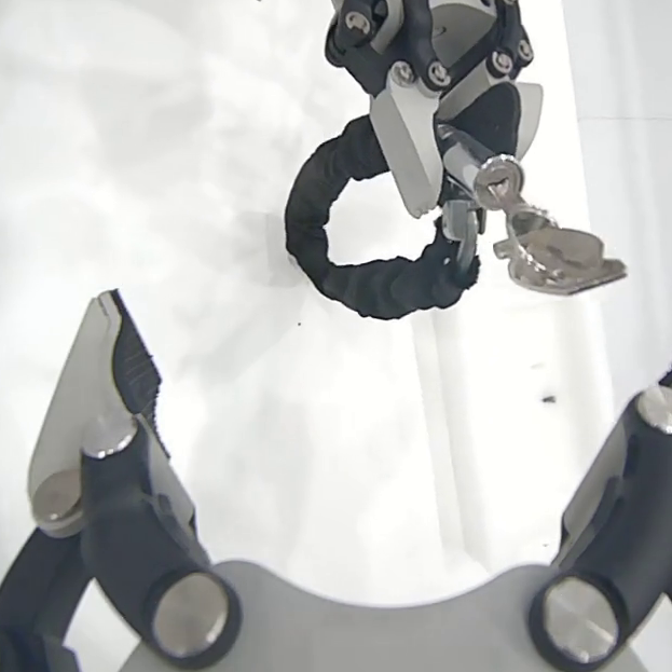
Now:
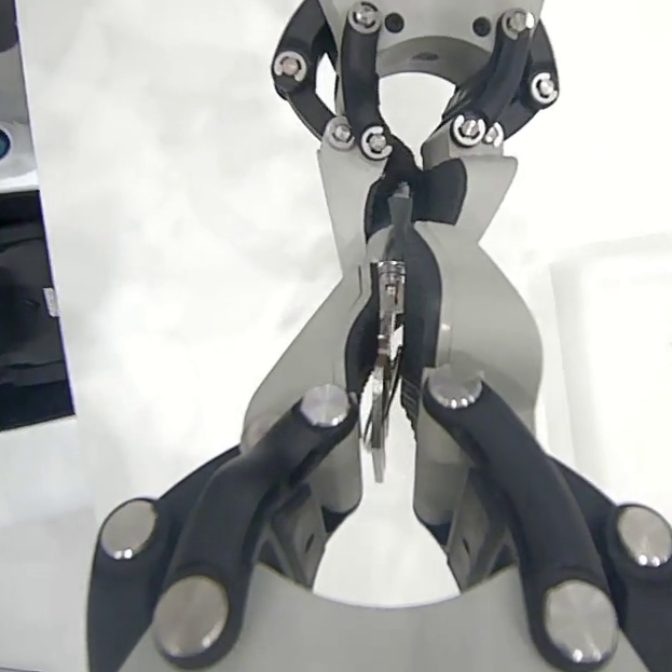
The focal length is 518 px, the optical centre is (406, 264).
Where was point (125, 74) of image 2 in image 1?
[25, 100]
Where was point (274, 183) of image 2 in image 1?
[176, 216]
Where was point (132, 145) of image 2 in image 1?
[26, 170]
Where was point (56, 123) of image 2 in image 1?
out of view
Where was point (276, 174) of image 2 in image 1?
[179, 207]
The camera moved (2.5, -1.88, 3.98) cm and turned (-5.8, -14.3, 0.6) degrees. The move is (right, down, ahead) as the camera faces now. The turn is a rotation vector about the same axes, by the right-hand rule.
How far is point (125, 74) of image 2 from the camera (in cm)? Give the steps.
Match in image 1: (25, 100)
Lens distortion: too large to triangulate
Depth ≈ 39.0 cm
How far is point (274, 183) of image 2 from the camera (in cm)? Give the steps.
Match in image 1: (176, 216)
Lens distortion: small
With the camera's turn undone = (176, 216) rotated by (5.8, 14.3, -0.6) degrees = (315, 169)
Parallax in x = 315 − 274 = 41 px
Pixels from centre = 315 − 406 = -91 px
Depth = (focal length × move right − pixels from centre × move ahead) / parallax = (518 × 2.5 − (-91) × 3.98) / 41 = (1295 − (-362.18)) / 41 = 1657.18 / 41 = 40.4 cm
